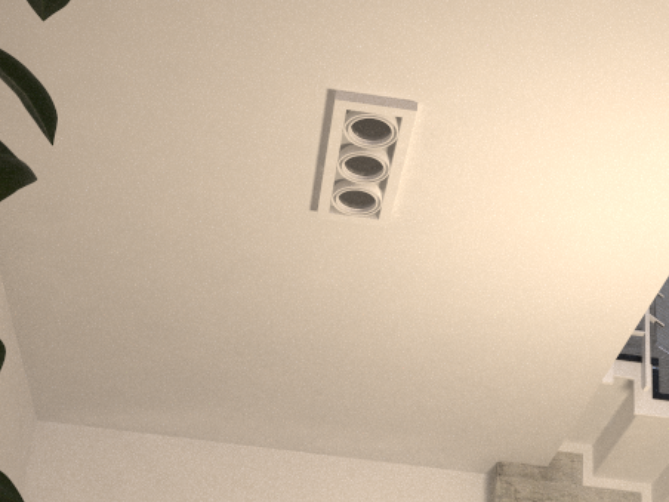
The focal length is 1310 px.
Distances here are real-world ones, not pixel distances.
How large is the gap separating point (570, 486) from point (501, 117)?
2697 mm

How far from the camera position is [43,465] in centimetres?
624

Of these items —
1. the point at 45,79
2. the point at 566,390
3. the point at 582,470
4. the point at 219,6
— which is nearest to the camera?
the point at 219,6

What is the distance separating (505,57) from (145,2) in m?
1.04

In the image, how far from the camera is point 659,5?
368cm

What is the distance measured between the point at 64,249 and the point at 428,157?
152cm

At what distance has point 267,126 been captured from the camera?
4.28 meters

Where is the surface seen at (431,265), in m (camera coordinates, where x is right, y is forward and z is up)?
(0.36, 4.88, -0.06)

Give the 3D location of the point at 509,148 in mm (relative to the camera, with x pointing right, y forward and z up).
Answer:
(561, 4260, 322)

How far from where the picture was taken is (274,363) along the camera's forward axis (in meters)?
5.64

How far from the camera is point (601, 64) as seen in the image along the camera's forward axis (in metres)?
3.90

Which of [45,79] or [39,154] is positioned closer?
[45,79]

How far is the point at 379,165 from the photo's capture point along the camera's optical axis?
4.36 meters

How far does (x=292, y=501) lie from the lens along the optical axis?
6264mm

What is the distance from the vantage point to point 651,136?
163 inches

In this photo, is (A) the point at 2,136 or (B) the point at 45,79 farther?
(A) the point at 2,136

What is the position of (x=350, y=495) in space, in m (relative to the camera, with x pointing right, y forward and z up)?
(0.07, 6.31, -1.19)

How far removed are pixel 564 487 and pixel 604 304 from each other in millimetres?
1568

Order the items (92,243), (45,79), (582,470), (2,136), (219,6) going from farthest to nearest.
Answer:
(582,470) > (92,243) > (2,136) > (45,79) > (219,6)

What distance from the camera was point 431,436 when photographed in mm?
6125

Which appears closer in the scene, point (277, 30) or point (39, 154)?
point (277, 30)

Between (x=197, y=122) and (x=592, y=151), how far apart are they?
4.15ft

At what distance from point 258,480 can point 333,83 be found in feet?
9.11
